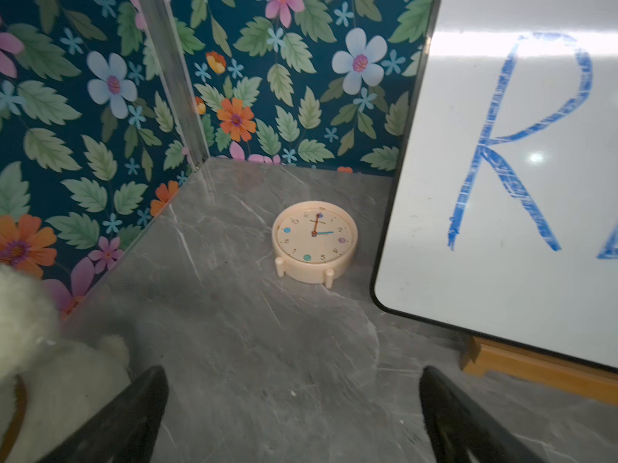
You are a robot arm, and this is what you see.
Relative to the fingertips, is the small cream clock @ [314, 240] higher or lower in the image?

higher

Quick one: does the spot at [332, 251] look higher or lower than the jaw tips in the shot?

higher

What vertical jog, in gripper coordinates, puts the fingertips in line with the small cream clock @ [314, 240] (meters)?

0.087 down

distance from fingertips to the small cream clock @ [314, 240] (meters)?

0.275

